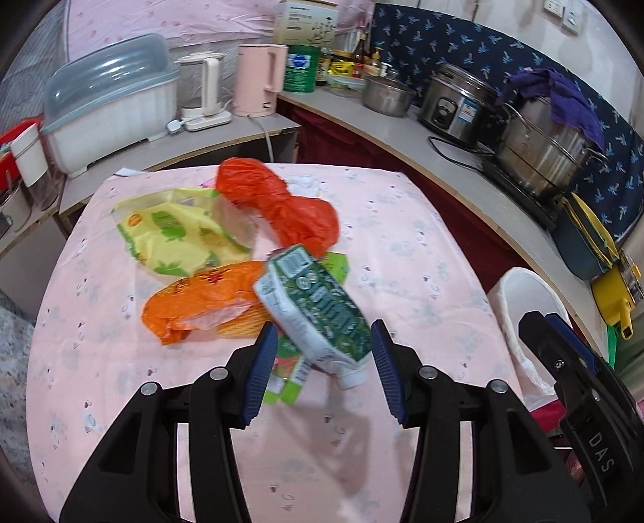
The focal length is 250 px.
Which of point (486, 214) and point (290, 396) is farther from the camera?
point (486, 214)

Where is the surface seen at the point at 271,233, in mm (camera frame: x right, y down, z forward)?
(-69, -37, 322)

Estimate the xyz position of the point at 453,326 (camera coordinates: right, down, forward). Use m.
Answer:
(0.165, 0.083, 0.275)

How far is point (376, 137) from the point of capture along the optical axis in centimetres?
53.6

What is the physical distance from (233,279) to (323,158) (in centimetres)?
66.8

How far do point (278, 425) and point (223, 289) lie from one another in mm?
134

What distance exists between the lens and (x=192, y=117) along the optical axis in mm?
541

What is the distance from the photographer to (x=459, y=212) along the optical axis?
0.50 meters

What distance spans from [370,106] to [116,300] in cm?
84.6

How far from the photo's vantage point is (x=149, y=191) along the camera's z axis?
344mm

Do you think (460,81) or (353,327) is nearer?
(353,327)

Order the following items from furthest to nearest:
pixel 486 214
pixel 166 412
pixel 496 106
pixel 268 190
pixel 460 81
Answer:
1. pixel 460 81
2. pixel 496 106
3. pixel 486 214
4. pixel 268 190
5. pixel 166 412

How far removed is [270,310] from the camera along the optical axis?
19.9 cm

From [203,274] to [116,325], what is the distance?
131mm

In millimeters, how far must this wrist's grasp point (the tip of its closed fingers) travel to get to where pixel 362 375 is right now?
99

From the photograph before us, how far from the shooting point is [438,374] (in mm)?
73

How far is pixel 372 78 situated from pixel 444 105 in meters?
0.25

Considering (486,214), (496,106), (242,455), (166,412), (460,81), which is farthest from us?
(460,81)

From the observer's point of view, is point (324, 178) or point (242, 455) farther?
point (324, 178)

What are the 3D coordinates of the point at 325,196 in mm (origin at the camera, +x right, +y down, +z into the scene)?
(5, -106, 392)

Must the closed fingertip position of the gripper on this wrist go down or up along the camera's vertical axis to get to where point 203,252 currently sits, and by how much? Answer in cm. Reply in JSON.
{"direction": "up", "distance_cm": 4.4}

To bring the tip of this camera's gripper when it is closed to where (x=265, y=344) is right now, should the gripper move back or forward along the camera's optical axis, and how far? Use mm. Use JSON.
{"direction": "back", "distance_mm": 30}

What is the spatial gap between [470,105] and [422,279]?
648mm

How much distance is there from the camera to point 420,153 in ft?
1.74

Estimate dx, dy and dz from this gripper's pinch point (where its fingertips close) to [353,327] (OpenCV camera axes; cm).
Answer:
(2.7, 2.4, 8.3)

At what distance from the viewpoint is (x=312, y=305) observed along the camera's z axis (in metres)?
0.20

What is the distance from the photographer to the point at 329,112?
611 mm
